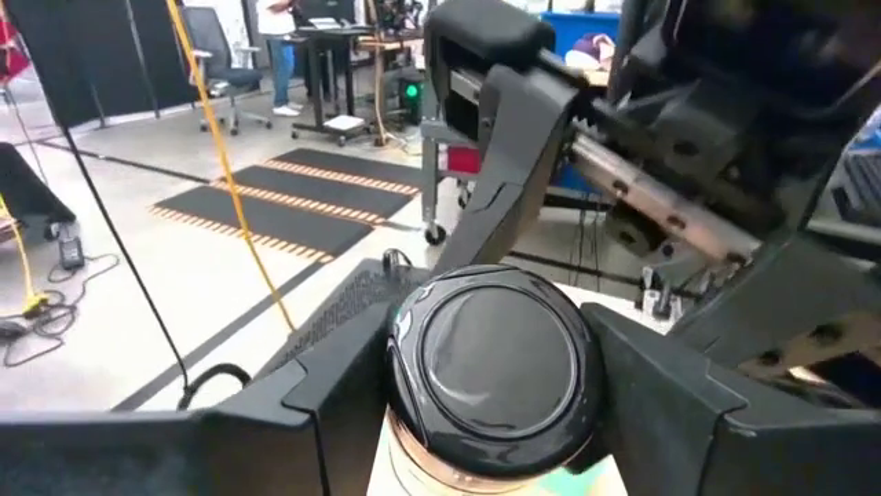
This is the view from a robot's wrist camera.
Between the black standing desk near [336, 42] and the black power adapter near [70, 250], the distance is 106.8 inches.
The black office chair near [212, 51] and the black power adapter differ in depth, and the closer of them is the black power adapter.
